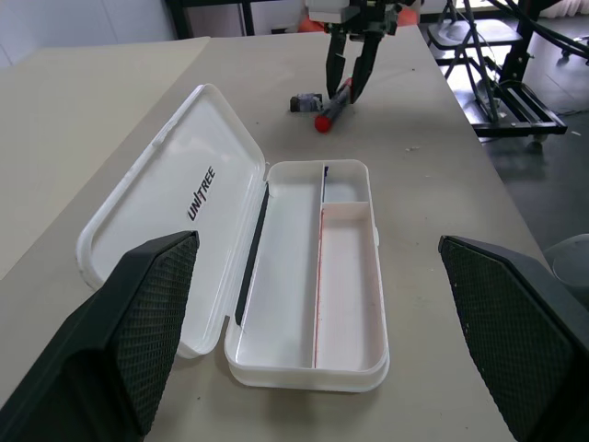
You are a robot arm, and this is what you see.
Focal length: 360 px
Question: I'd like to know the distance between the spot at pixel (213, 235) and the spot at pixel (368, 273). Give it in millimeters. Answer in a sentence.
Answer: A string stretched from the spot at pixel (213, 235) to the spot at pixel (368, 273) would measure 103 millimeters.

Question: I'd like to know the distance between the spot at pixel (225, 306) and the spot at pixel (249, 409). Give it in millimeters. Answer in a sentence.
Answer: A string stretched from the spot at pixel (225, 306) to the spot at pixel (249, 409) would measure 56 millimeters.

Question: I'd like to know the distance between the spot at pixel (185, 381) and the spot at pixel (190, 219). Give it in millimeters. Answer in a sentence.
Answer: A string stretched from the spot at pixel (185, 381) to the spot at pixel (190, 219) would measure 91 millimeters.

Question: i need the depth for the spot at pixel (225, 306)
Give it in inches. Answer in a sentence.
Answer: In this image, the depth of the spot at pixel (225, 306) is roughly 8.1 inches.

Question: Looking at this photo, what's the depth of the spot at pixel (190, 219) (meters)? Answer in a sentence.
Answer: The estimated depth of the spot at pixel (190, 219) from the camera is 0.200 meters.

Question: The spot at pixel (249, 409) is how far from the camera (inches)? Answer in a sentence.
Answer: The estimated depth of the spot at pixel (249, 409) from the camera is 7.4 inches.

